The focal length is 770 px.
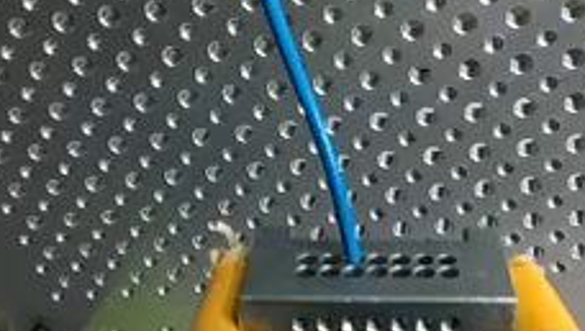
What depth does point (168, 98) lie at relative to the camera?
13.28 inches

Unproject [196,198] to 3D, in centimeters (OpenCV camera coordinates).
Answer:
(-4.5, 1.6, 36.8)

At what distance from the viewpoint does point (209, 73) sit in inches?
13.00

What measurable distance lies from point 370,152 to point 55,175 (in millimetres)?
150

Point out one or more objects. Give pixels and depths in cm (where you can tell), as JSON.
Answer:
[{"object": "blue cable", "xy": [288, 57]}, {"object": "connector", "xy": [378, 286], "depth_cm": 12.4}]

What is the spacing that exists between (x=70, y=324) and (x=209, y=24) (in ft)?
0.69

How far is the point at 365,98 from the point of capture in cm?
31.9

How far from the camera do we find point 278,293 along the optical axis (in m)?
0.12

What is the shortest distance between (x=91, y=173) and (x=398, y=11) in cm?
16.6

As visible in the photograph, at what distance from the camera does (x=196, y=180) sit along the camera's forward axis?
0.36m

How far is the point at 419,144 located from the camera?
0.33m

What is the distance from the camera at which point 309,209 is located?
0.36m

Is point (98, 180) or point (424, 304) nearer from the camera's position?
point (424, 304)

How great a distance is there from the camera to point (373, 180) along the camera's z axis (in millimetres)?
346

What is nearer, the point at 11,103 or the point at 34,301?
the point at 11,103

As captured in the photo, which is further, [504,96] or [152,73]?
[152,73]

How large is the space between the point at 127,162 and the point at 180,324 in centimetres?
10.7

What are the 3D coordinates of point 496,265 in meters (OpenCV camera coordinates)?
(0.034, 0.017, 0.127)
